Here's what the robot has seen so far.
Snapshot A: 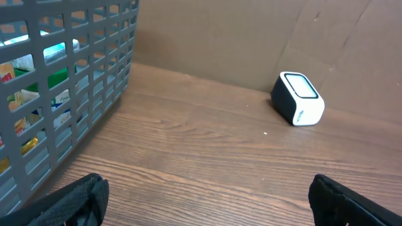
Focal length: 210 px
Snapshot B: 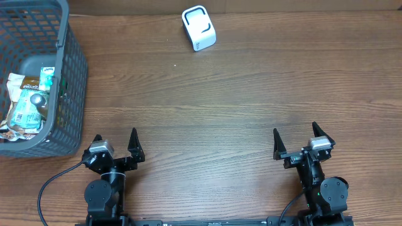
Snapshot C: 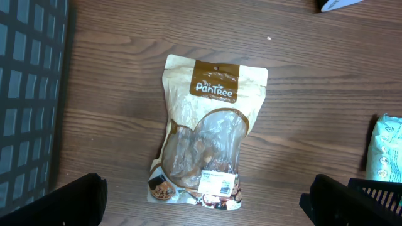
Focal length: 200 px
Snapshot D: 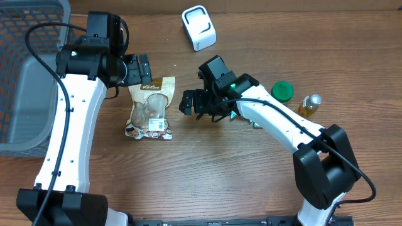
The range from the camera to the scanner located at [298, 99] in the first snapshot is 459 millimetres.
